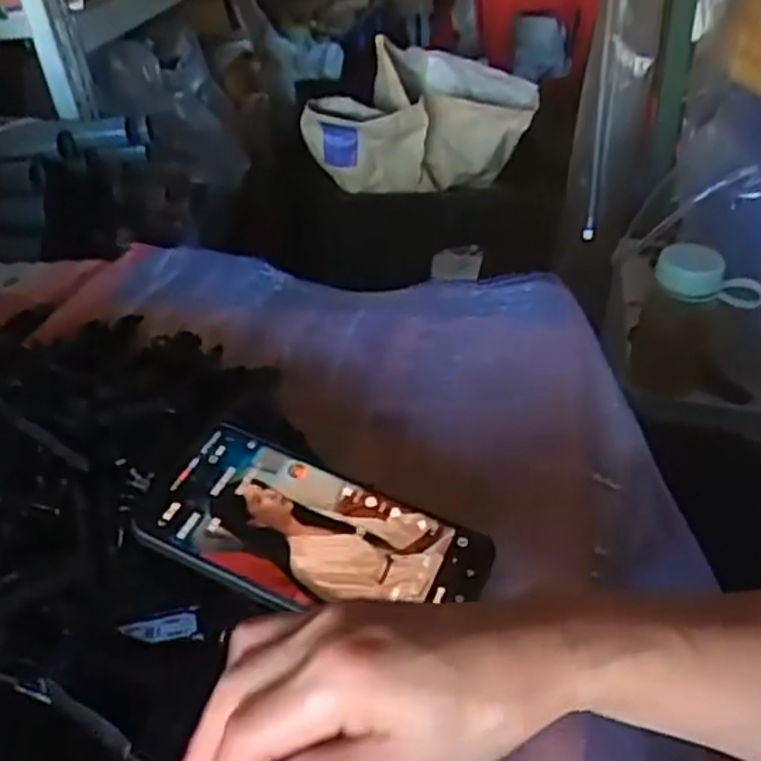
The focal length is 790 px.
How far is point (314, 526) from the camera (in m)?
0.383
